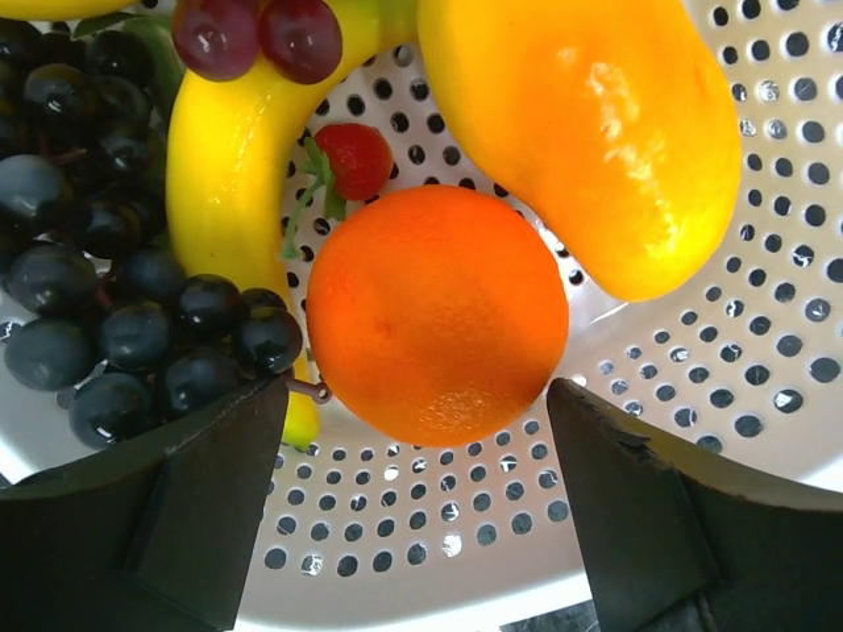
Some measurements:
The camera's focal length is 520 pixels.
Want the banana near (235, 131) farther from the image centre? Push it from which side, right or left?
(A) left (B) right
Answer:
B
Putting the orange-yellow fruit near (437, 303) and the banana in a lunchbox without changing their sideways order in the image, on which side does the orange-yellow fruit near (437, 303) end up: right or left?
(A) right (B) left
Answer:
A
